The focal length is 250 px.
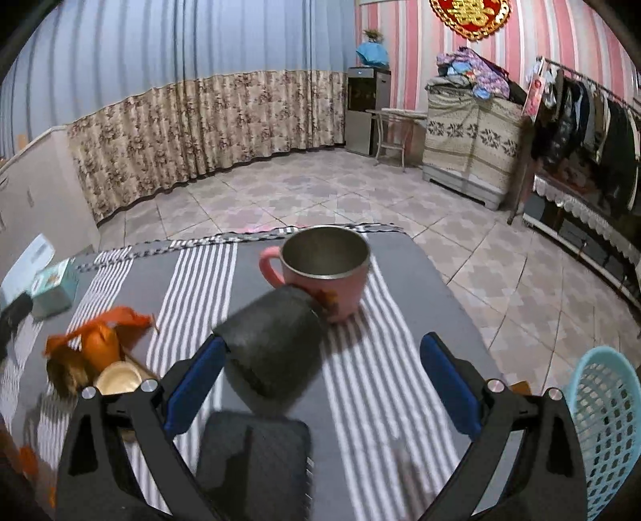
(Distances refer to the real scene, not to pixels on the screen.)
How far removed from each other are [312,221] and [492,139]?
4.723 feet

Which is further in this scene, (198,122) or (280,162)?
(280,162)

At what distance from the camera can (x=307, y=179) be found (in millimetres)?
1883

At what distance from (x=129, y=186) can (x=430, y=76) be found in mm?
2966

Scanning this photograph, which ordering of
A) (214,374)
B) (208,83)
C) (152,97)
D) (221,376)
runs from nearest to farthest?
(214,374) → (221,376) → (152,97) → (208,83)

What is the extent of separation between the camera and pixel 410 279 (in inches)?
11.09

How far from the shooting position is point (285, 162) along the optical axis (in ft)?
7.452

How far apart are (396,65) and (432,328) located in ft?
9.331

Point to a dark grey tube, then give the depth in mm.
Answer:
(277, 345), 158 mm

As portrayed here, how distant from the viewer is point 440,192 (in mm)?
1757

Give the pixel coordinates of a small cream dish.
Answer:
(118, 379)

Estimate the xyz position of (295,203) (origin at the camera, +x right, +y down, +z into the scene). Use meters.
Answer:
(-0.167, -0.376, 1.536)

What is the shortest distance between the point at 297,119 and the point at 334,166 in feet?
2.461

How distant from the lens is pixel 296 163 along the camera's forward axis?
224.8 cm

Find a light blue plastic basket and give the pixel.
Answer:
(605, 425)

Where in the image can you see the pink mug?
(325, 273)

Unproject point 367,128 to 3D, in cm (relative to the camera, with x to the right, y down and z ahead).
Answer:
(48.4, -142.9, 231.0)

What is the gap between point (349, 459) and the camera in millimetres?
134

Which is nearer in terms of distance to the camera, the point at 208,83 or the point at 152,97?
the point at 152,97

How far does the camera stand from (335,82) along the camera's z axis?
7.276 feet

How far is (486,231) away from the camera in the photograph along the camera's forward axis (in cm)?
130.5
